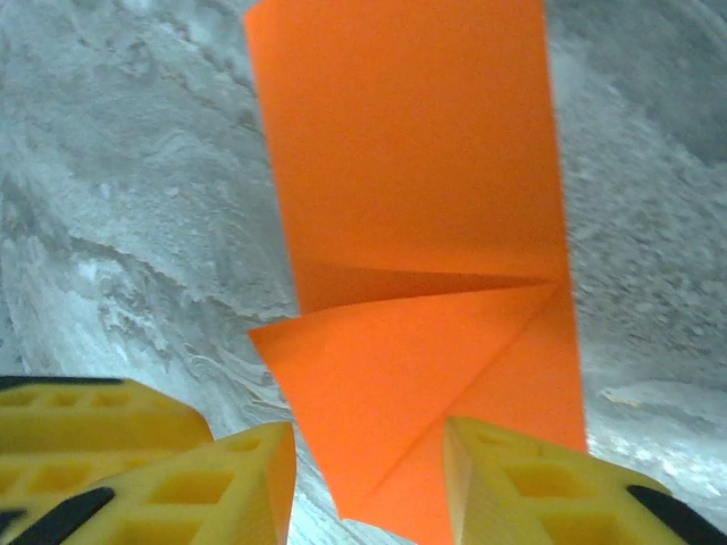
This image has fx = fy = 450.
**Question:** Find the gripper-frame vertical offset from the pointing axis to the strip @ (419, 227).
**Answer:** The gripper should go 2.9 centimetres up.

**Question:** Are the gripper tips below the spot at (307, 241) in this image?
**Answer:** Yes.

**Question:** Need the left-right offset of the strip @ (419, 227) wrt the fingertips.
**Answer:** 1.5 centimetres right, more or less.

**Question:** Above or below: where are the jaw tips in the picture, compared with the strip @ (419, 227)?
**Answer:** The jaw tips appear below the strip @ (419, 227) in the picture.

